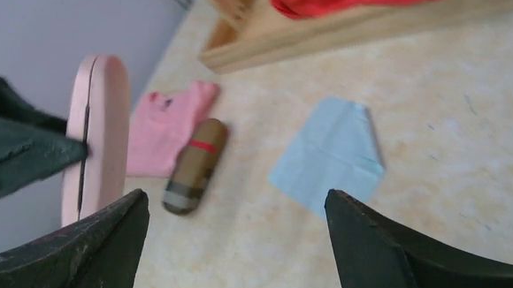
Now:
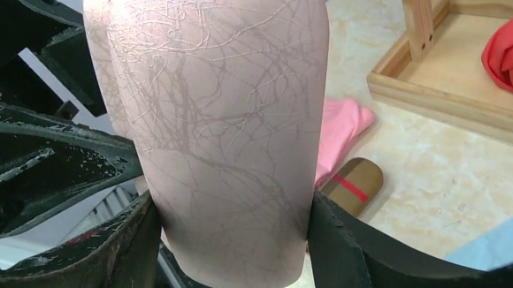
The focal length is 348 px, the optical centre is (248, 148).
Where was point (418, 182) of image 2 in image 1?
[253, 117]
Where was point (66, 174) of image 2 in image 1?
moved
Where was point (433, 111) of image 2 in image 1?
[251, 59]
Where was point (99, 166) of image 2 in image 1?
moved
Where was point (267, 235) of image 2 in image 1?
out of view
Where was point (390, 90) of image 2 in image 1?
[217, 59]
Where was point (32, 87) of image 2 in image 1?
out of view
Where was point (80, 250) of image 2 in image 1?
on the gripper
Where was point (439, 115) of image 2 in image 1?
[256, 60]
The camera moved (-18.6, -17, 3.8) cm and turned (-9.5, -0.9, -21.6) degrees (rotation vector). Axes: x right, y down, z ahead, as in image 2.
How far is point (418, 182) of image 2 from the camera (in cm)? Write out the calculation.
Same point in image 1: (253, 117)
Lens distortion: small
Without the rotation = (253, 117) rotated by (9.5, 0.9, 21.6) degrees = (281, 64)
Parallax in x = 281 − 418 = -137 px
Pixels from centre = 281 − 248 = 33 px
Depth = (focal length × move right − pixels from centre × move ahead) / parallax = (348 × (-18.6) − 33 × 3.8) / (-137) = (-6472.8 − 125.4) / (-137) = -6598.2 / (-137) = 48.2 cm
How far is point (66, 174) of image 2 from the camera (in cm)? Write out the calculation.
Same point in image 1: it moved, so can't triangulate
Depth ≈ 13.4 cm
